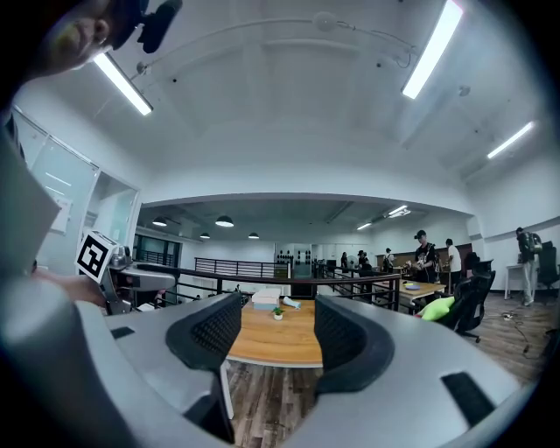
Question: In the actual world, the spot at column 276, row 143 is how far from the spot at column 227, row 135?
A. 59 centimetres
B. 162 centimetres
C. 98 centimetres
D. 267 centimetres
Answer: C.

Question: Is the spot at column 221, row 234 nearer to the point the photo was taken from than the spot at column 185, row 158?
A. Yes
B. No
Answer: B.

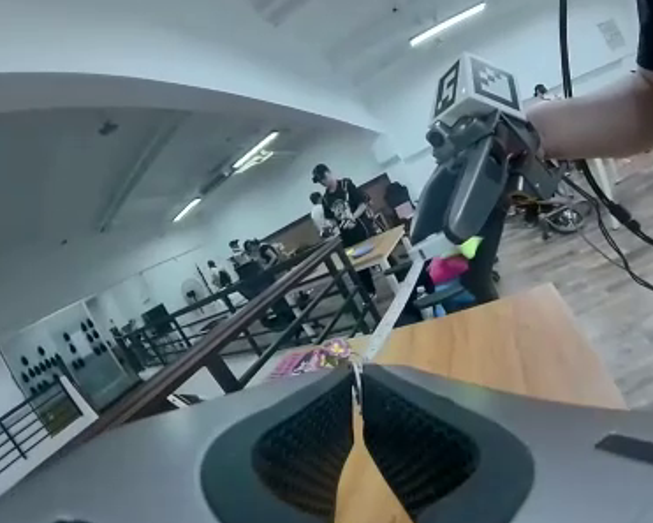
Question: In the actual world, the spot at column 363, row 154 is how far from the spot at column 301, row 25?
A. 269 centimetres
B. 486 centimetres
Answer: A.

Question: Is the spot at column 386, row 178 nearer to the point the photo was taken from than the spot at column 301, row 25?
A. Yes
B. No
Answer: B.

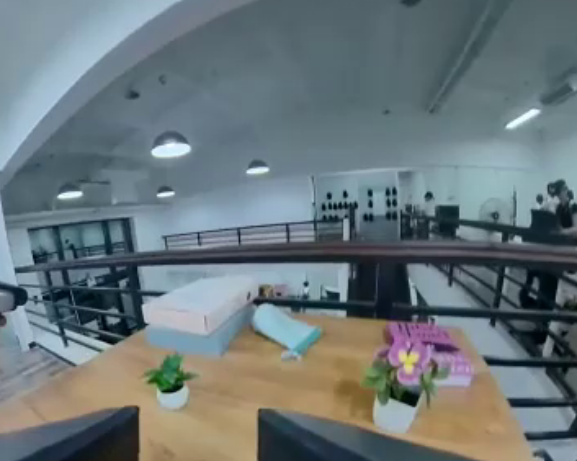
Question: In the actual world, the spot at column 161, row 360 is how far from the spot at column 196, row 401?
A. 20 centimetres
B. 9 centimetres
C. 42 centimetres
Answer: A.

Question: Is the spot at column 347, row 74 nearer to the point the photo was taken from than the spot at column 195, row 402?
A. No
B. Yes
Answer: A.

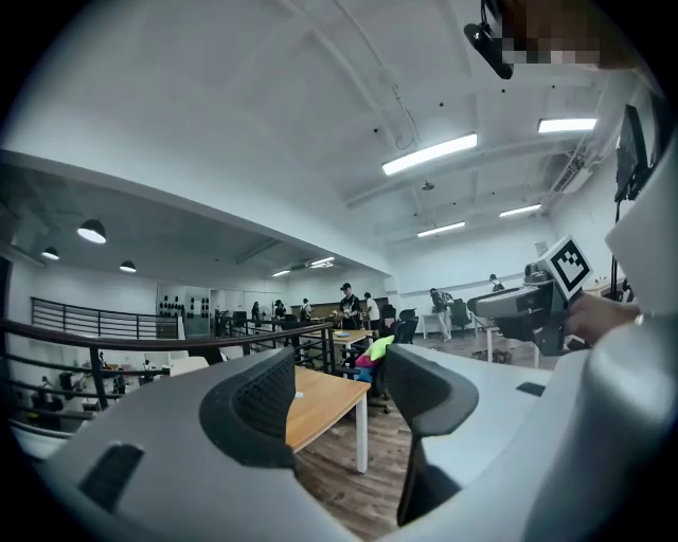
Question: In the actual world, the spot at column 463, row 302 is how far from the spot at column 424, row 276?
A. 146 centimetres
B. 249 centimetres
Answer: A.

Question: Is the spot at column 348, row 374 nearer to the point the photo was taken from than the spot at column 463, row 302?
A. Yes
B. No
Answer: A.

